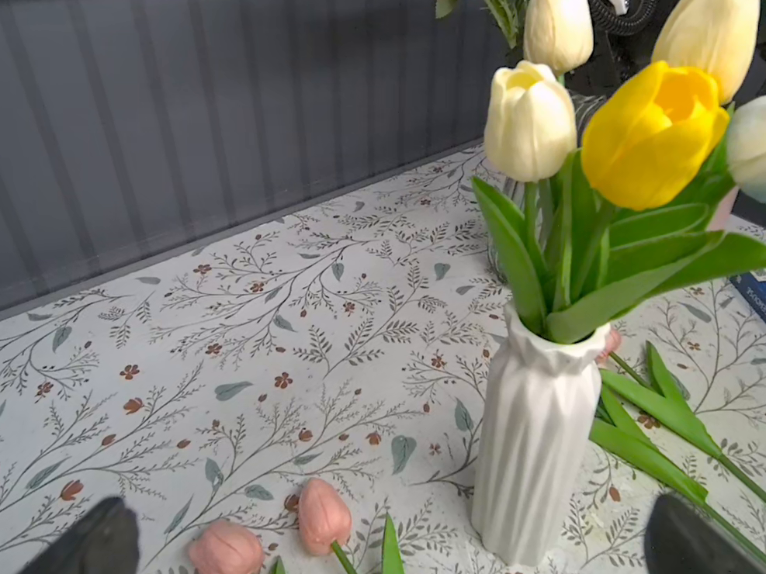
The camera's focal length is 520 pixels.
How far in front of the tool tip does the pink tulip near column 227, row 547 sit along the gripper's pointing direction, ignoring sideways offset (centimetres)? Tell me briefly.
Answer:
14.0 cm ahead.
How far in front of the tool tip does the white ceramic vase near column 543, row 375 sit along the gripper's pointing direction, ignoring sideways offset (centimetres)? Tell me briefly.
Answer:
14.2 cm ahead.
How far in front of the tool tip does the yellow tulip near column 657, row 130 sit along the gripper's pointing direction, ignoring sideways offset (centimetres)? Tell me briefly.
Answer:
7.6 cm ahead.
Q: in the gripper's frame, how should the end effector translate to align with the yellow tulip near column 657, row 130 (centimetres)? Answer in a sentence.
Answer:
Move 7.4 cm to the right and 4.5 cm up.
From the wrist cam's point of view, where is the pink tulip near column 227, row 547 relative to the gripper's aim, horizontally and vertically (centimetres)? Answer in a sentence.
Answer:
Slide 9.7 cm to the left and 22.3 cm down.
Lateral shift needed to align the end effector with the white ceramic vase near column 543, row 375 (centimetres)? Answer in a sentence.
Answer:
That's 8.0 cm to the right.
